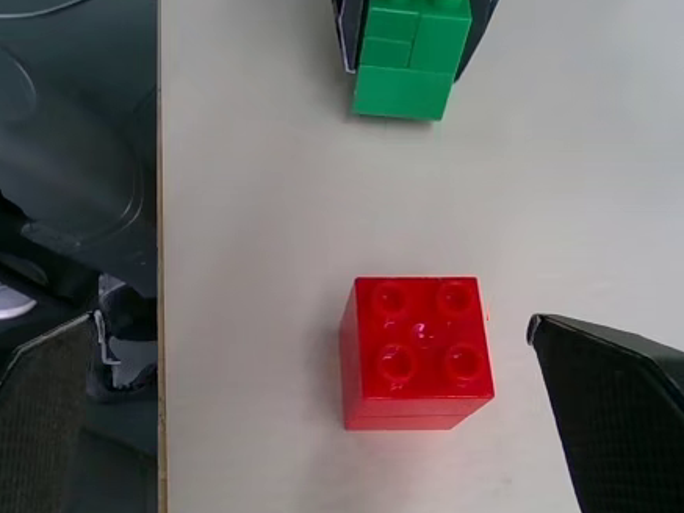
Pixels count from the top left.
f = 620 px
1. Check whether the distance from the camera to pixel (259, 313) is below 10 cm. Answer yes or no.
No
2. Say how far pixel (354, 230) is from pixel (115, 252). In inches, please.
Around 11.6 in
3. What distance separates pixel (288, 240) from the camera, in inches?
Around 7.9 in
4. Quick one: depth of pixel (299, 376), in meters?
Around 0.179 m
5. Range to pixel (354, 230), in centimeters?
Around 20.3 cm
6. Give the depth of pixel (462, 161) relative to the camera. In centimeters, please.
Around 21.8 cm
